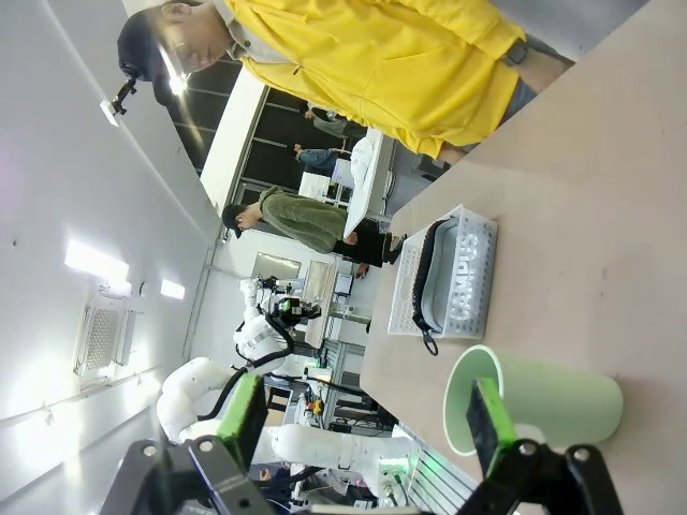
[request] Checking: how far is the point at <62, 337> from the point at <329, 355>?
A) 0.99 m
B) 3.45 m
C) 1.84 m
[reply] C)
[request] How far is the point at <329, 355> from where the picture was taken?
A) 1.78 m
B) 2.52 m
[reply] B)
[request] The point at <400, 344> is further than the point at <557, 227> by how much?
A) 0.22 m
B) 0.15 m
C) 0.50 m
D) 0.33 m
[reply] C)
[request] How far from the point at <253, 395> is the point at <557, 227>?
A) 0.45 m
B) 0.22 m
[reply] A)
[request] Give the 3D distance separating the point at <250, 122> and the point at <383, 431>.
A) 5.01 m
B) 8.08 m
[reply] A)
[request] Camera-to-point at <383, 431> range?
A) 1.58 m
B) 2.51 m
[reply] B)
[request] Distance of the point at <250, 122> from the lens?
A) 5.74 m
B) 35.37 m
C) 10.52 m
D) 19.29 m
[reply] A)
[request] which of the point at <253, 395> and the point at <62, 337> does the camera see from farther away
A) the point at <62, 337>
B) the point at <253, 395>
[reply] A)
